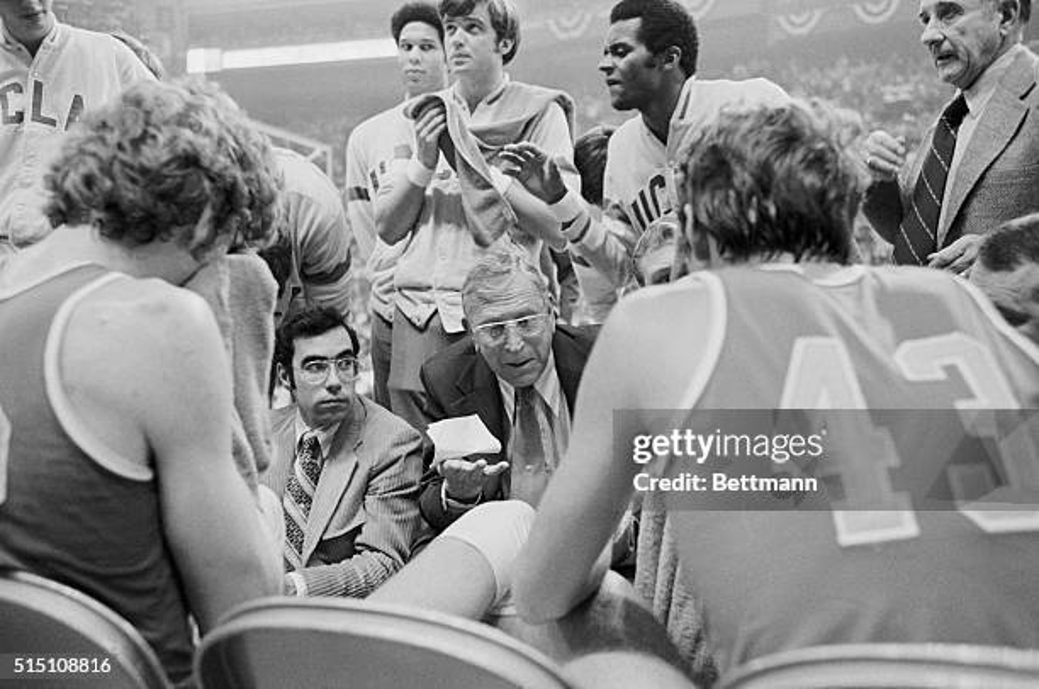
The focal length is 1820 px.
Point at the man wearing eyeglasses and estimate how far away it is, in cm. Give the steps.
Location: (338, 467)
Edge pixels: (314, 311), (359, 596)
Size in pixels = √((359 − 314)² + (596 − 311)²) = 289 px
True size ≈ 56.5 cm
Distance from the camera = focal length × true size ÷ size in pixels = 1820 × 56.5 ÷ 289 = 355.8 cm
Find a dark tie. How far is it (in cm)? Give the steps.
Location: (929, 190)
Edge pixels: (909, 263), (961, 94)
Size in pixels = √((961 − 909)² + (263 − 94)²) = 177 px
True size ≈ 36.5 cm
Distance from the camera = focal length × true size ÷ size in pixels = 1820 × 36.5 ÷ 177 = 375.3 cm
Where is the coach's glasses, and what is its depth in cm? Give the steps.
Location: (516, 324)
Edge pixels: (474, 335), (547, 321)
Size in pixels = √((547 − 474)² + (335 − 321)²) = 74 px
True size ≈ 15.0 cm
Distance from the camera = focal length × true size ÷ size in pixels = 1820 × 15.0 ÷ 74 = 368.9 cm
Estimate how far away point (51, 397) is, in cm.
233.2
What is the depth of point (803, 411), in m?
2.258
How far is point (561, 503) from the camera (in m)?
2.333
